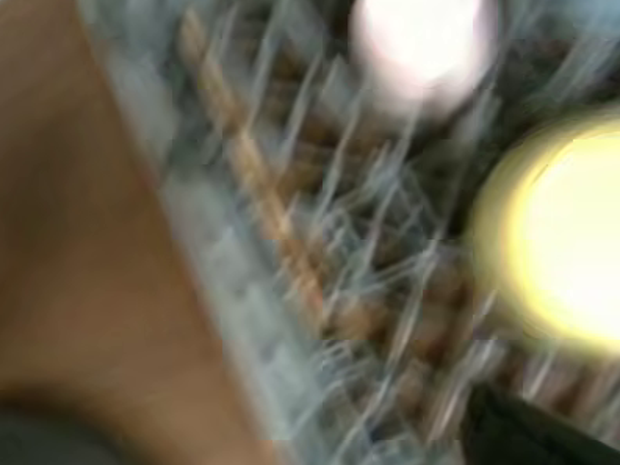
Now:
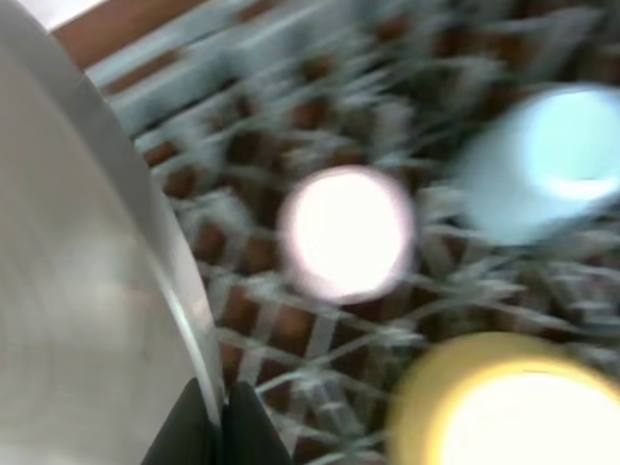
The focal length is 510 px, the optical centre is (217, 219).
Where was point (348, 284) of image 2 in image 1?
[425, 71]
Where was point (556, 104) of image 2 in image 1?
out of view
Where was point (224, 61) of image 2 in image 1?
out of view
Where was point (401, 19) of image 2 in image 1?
out of view
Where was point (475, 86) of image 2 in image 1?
out of view
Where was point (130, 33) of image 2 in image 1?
out of view
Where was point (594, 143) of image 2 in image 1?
out of view
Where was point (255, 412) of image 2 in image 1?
on the gripper
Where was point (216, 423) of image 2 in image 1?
on the gripper
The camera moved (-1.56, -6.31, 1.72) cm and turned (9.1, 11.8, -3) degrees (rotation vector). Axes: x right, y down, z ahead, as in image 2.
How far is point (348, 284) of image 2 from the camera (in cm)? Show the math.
In image 1: (425, 71)
Lens distortion: small
Corrected for the turn = (425, 71) rotated by (-9.1, -11.8, 3) degrees = (311, 169)
Disparity in y = 169 - 284 = -115 px
Pixels from centre = 169 - 219 = -50 px
Depth = (focal length × move down - pixels from centre × move ahead) / disparity = (510 × (-6.31) - (-50) × 1.72) / (-115) = (-3218.1 - (-86)) / (-115) = -3132.1 / (-115) = 27.2 cm
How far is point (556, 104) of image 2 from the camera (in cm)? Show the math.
In image 1: out of view, so can't triangulate
Depth by eye ≈ 24.2 cm
